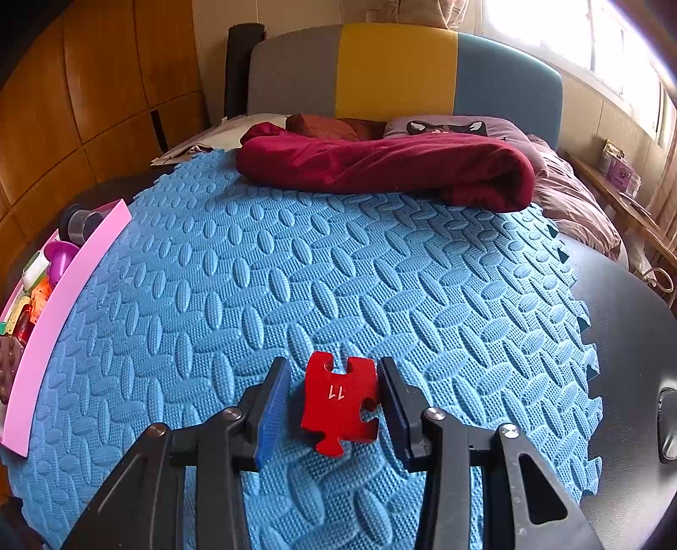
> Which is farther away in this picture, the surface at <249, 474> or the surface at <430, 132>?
The surface at <430, 132>.
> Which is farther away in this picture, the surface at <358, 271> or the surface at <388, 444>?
The surface at <358, 271>.
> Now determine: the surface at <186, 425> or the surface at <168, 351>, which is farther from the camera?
The surface at <168, 351>.
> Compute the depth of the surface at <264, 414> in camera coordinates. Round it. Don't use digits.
Eight centimetres.
